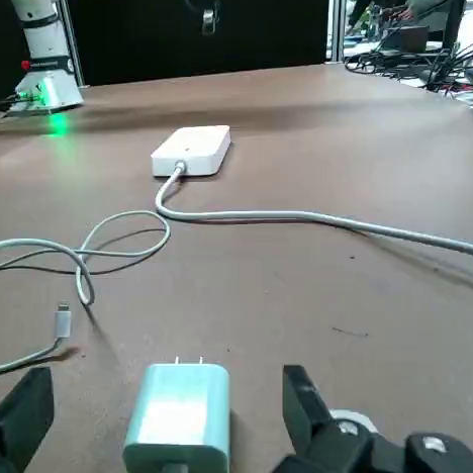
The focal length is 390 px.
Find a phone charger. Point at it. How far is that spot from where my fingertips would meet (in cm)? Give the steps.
Where the fingertips would meet: pixel (170, 369), depth ≈ 15.6 cm
Phone charger: pixel (178, 418), depth ≈ 16.1 cm
Ahead = object depth − fingertip depth = 16.1 − 15.6 = 0.5 cm
Right of the fingertips ≈ 0.3 cm
Down from the fingertips ≈ 2.3 cm
Total distance = √(ahead² + right² + down²) = √(0.5² + 0.3² + 2.3²) = 2.4 cm
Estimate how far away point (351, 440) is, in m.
0.091
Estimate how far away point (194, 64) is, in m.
1.721
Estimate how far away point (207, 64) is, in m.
1.718
